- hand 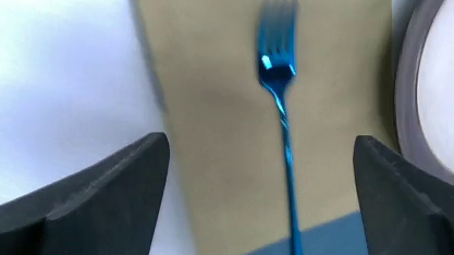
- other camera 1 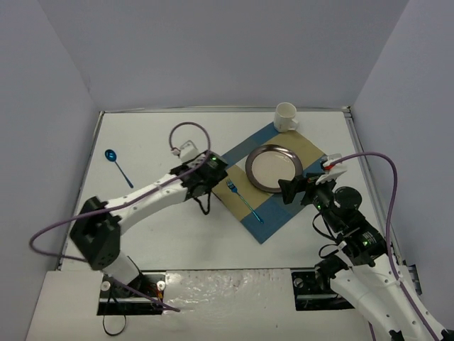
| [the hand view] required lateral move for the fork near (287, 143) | right |
